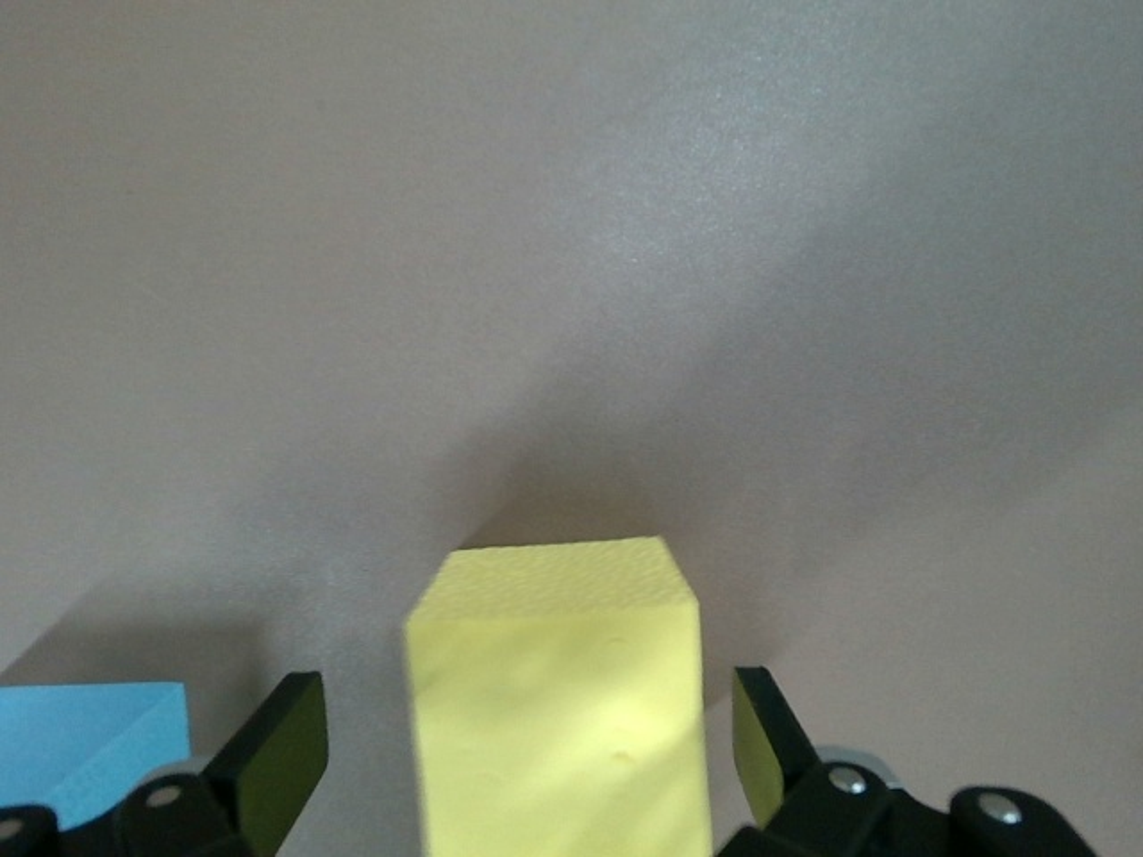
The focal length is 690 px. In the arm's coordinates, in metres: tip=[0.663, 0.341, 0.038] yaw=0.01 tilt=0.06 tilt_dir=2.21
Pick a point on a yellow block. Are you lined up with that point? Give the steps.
Yellow block: at (558, 665)
Where the gripper would land: (530, 682)
Error right in the image: about 0.008 m
Error up in the image: about 0.013 m
Image right, in the arm's axes = (cos(yaw), sin(yaw)) = (cos(0.01), sin(0.01)) = (1.000, 0.010)
Image up, in the arm's axes = (-sin(yaw), cos(yaw)) = (-0.010, 1.000)
Move = error right * image right + error up * image up = 0.008 * (1.000, 0.010) + 0.013 * (-0.010, 1.000) = (0.008, 0.013) m
Goal = tip + move = (0.663, 0.341) + (0.008, 0.013) = (0.671, 0.354) m
Length of the move = sqrt(0.008^2 + 0.013^2) = 0.015 m
Lined up (within 0.02 m)? 0.015 < 0.02, so yes
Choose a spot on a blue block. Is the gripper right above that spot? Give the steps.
Blue block: at (81, 745)
Where the gripper would land: (530, 682)
Error right in the image: about -0.113 m
Error up in the image: about -0.019 m
Image right, in the arm's axes = (cos(yaw), sin(yaw)) = (cos(0.01), sin(0.01)) = (1.000, 0.010)
Image up, in the arm's axes = (-sin(yaw), cos(yaw)) = (-0.010, 1.000)
Move = error right * image right + error up * image up = -0.113 * (1.000, 0.010) + (-0.019) * (-0.010, 1.000) = (-0.113, -0.020) m
Goal = tip + move = (0.663, 0.341) + (-0.113, -0.020) = (0.550, 0.321) m
Length of the move = sqrt((-0.113)^2 + (-0.020)^2) = 0.115 m
Lined up (within 0.02 m)? 0.115 >= 0.02, so no
